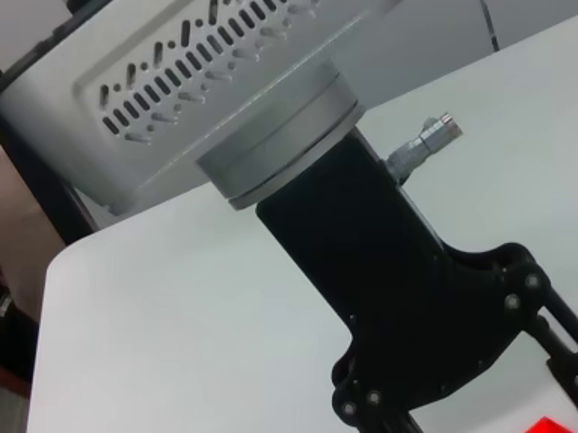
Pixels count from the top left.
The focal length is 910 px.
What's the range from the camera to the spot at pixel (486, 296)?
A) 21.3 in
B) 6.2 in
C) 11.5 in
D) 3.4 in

C) 11.5 in

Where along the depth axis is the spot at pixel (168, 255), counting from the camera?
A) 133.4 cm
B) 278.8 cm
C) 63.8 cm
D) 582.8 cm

C) 63.8 cm

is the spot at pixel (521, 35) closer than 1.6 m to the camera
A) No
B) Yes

B) Yes

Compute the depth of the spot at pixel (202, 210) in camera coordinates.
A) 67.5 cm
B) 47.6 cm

A) 67.5 cm

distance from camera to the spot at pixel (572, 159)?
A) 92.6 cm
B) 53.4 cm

B) 53.4 cm

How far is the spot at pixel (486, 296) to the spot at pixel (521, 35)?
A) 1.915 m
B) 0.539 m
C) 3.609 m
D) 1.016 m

B) 0.539 m

